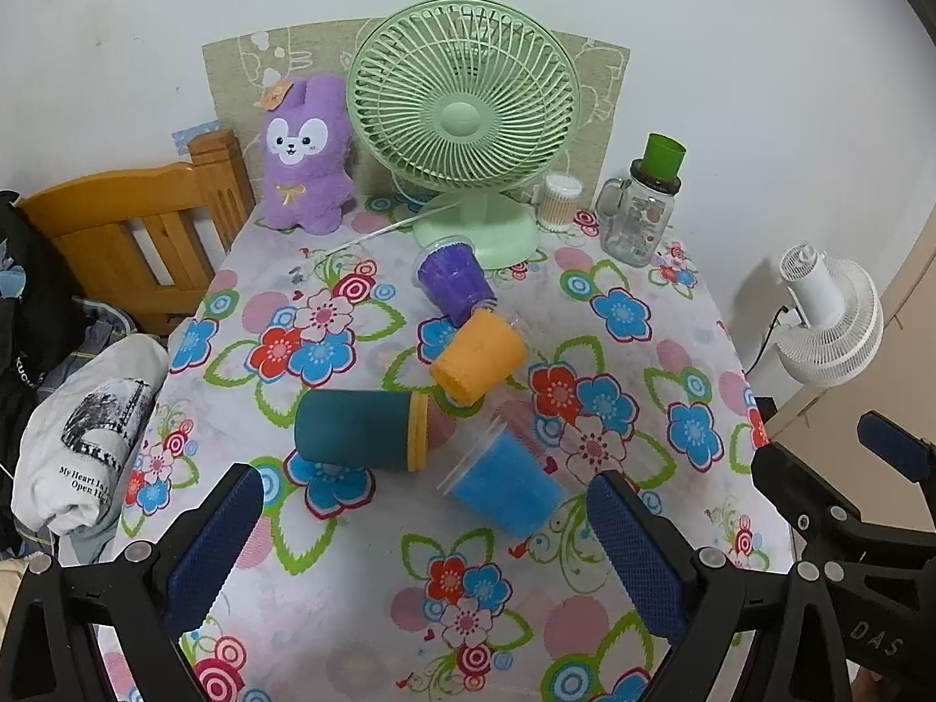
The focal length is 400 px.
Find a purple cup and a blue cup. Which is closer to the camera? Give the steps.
Purple cup: at (455, 280), depth ≈ 41.4 cm
Blue cup: at (501, 486), depth ≈ 27.8 cm
Comparison: 27.8 < 41.4
Closer to the camera: blue cup
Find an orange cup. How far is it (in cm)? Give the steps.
Pixel: (478, 359)
Edges: (453, 338), (503, 381)
Apparent span = √((503 - 453)² + (381 - 338)²) = 66 px
Physical span ≈ 6.1 cm
Depth = focal length · physical span / apparent span = 400 · 6.1 / 66 = 37.0 cm
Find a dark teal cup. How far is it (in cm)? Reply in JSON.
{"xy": [364, 430], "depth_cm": 31.3}
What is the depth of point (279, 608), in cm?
26.7
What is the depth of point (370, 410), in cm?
32.0
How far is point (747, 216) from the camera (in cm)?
56.3
